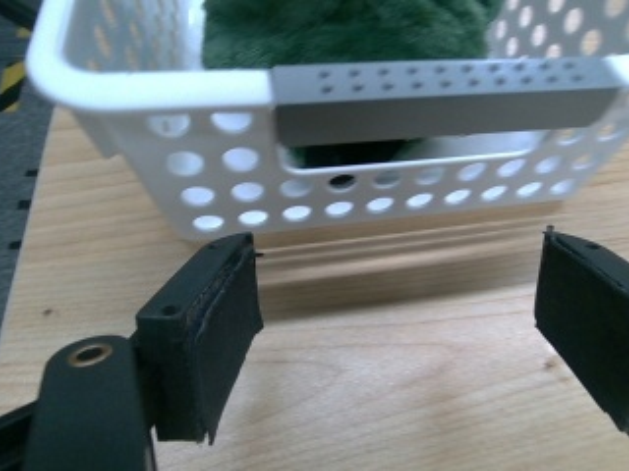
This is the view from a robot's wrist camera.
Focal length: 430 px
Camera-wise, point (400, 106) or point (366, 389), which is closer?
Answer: Point (400, 106), by the look of it.
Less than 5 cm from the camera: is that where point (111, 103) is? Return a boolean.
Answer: false
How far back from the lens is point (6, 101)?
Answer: I'd estimate 103.9 cm.
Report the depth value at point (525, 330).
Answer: Around 14.0 cm.
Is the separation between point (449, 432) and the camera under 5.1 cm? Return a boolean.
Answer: false
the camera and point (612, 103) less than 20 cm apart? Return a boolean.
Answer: true
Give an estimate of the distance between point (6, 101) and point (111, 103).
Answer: Around 119.0 cm, point to point.
